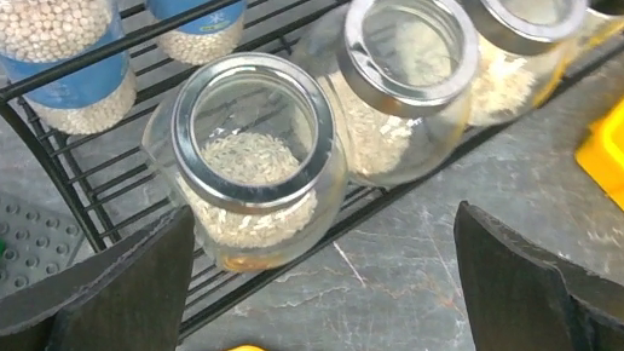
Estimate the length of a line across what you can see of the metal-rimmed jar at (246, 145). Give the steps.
Actual span ≈ 10.1 cm
Edges: (203, 67), (304, 252)
Span in the image = √((304 - 203)² + (252 - 67)²) = 211 px
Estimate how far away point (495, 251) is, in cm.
11.5
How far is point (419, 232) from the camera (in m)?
0.481
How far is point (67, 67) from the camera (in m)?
0.206
